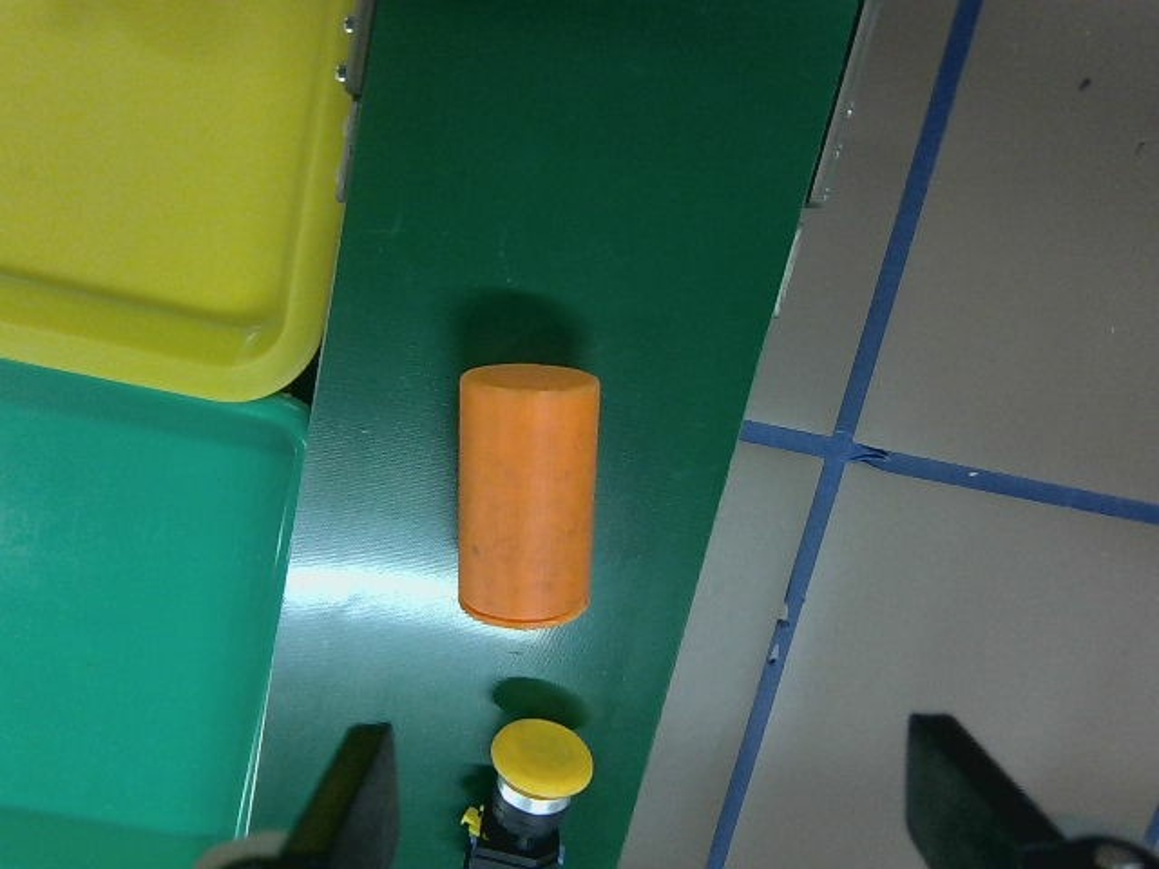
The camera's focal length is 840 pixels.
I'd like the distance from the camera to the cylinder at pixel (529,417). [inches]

Looks like 10.2 in.

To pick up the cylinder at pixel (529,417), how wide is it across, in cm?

About 4.4 cm across.

